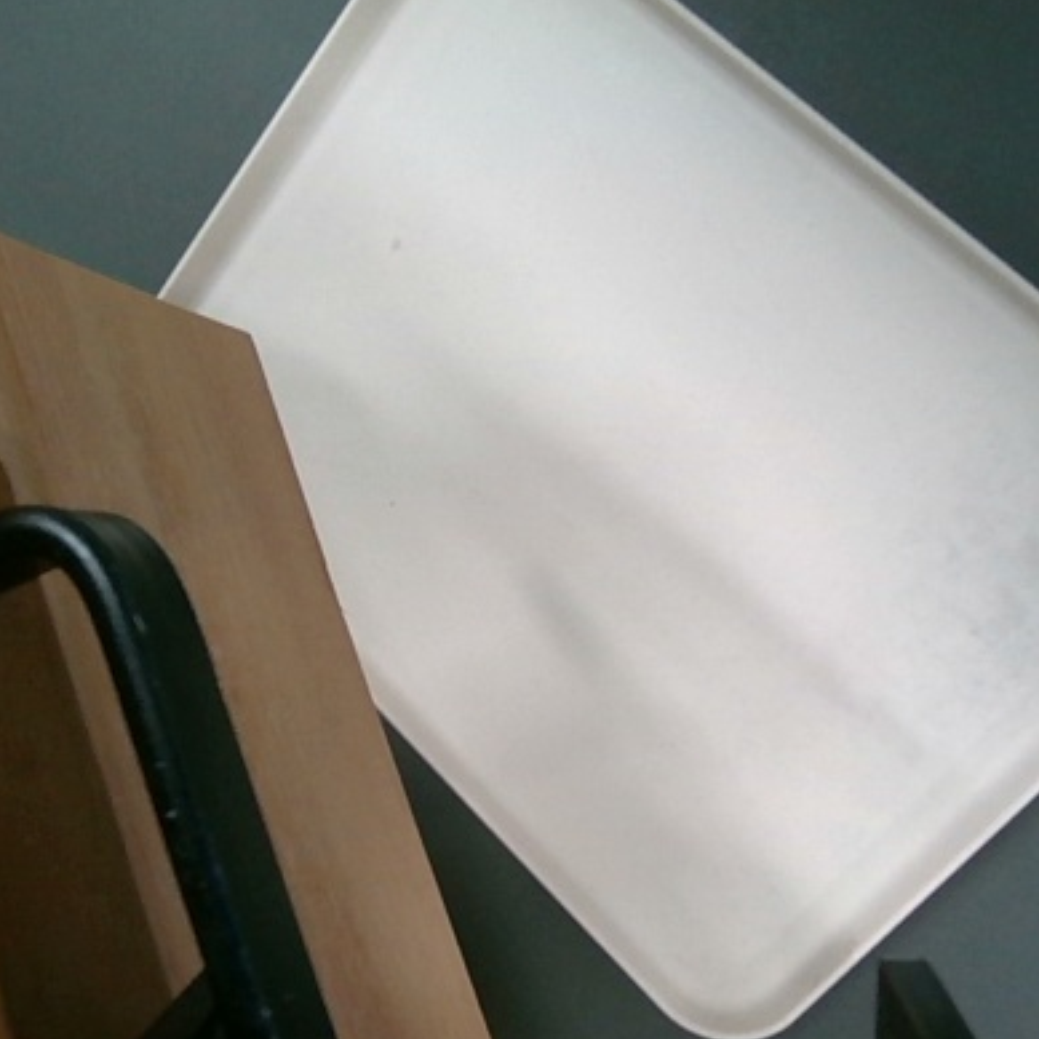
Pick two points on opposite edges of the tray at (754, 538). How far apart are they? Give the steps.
True span ≈ 38.6 cm
Edge pixels: (313, 58), (1019, 806)
Span in the image = sqrt((1019 - 313)^2 + (806 - 58)^2) = 1029 px
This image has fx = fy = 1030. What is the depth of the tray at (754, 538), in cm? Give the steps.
Depth = focal length * true span / span in the image = 1030 * 38.6 / 1029 = 38.6 cm
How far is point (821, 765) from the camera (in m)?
0.36
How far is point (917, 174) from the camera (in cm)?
34.4
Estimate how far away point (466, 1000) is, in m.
0.23
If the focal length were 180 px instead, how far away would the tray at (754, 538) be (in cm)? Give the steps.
Depth = focal length * true span / span in the image = 180 * 38.6 / 1029 = 6.8 cm
